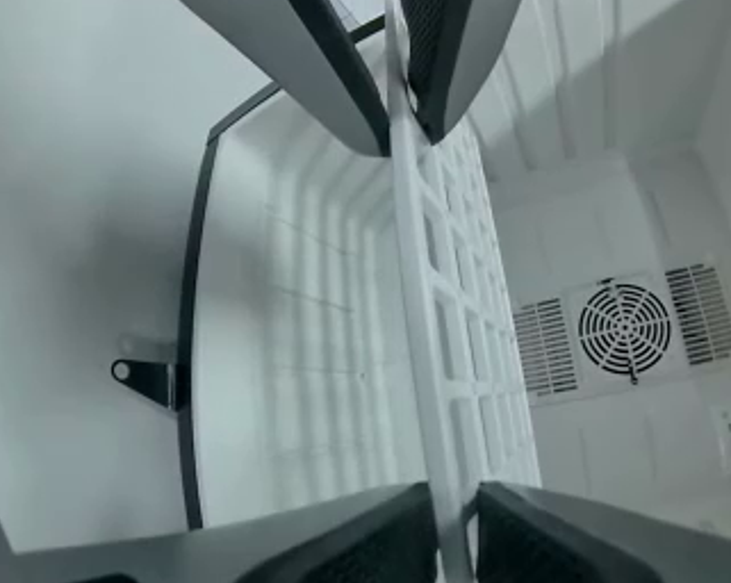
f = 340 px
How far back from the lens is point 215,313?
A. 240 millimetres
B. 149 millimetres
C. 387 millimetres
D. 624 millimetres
A

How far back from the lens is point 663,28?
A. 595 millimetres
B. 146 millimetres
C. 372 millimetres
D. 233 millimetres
B

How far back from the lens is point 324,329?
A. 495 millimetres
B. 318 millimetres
B

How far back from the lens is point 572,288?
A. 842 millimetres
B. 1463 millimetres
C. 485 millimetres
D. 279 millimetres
D

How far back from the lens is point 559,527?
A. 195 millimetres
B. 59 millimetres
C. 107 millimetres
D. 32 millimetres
B

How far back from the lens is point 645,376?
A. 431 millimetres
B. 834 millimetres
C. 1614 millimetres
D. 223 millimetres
D

